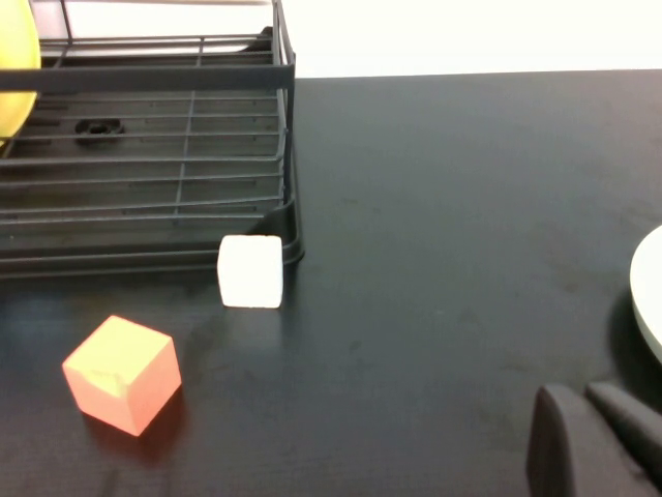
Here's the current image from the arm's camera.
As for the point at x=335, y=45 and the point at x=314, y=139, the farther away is the point at x=335, y=45.
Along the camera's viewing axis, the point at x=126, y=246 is 16.0 inches out.
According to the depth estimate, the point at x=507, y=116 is 22.6 inches from the camera.
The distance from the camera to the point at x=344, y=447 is 12.3 inches.
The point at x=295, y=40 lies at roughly 26.0 inches from the camera.
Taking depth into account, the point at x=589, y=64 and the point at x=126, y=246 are 21.9 inches apart.
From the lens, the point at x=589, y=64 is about 27.8 inches away.
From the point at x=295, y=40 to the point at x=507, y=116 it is 9.3 inches.
